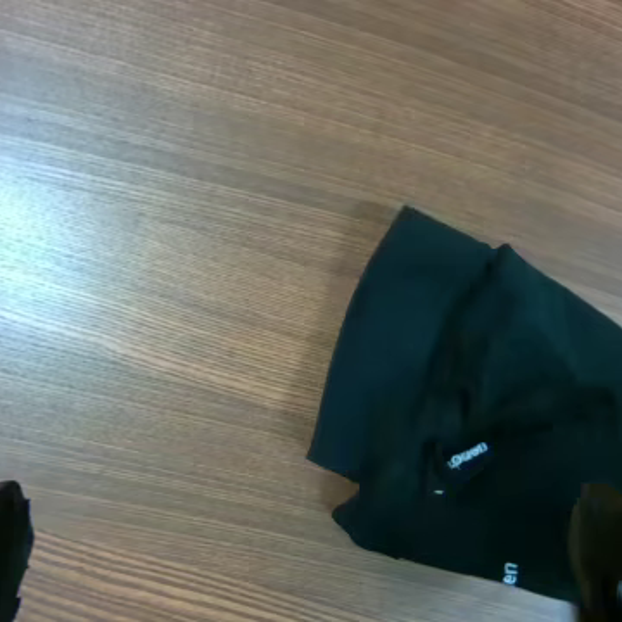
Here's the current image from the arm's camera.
Quick one: lateral offset from the jaws to the small white label near (467,453)? Round it.
Answer: Right by 4 inches.
What's the along-axis gap between the gripper tips and the small white label near (467,453)? Round it.
Answer: 9 inches.
